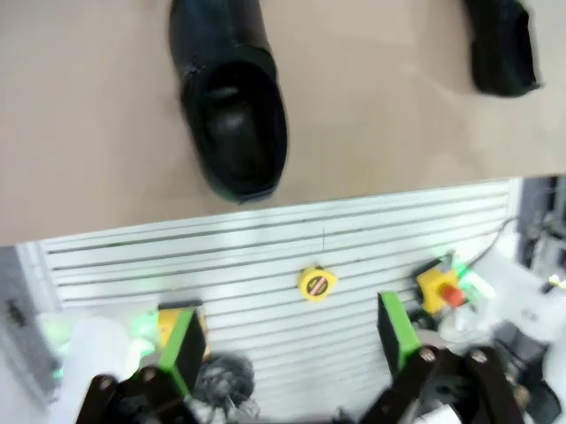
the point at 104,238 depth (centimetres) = 44.8
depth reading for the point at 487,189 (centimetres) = 61.1
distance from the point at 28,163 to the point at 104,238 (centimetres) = 20.5
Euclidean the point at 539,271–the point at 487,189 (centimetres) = 228.6
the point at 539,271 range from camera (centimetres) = 207.1
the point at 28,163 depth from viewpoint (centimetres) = 26.5
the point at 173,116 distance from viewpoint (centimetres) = 29.8
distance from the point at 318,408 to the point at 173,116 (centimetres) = 72.4
